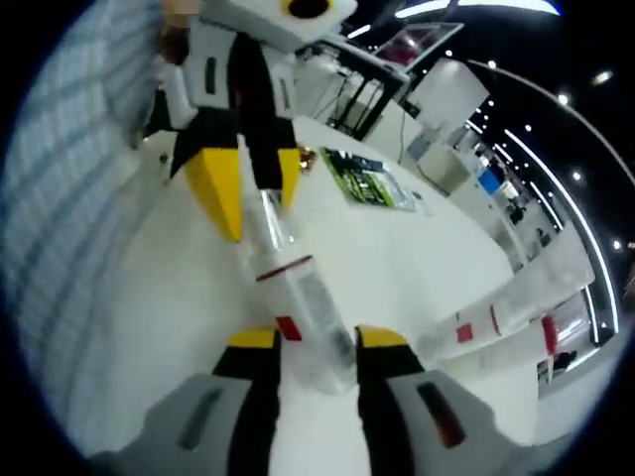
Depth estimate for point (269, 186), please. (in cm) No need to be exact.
about 12 centimetres

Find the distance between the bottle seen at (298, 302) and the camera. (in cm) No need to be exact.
about 10 centimetres

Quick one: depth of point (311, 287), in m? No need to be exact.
about 0.10 metres

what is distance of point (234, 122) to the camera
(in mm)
about 85 millimetres

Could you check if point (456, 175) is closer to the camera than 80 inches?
no

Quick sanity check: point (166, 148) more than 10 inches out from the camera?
no

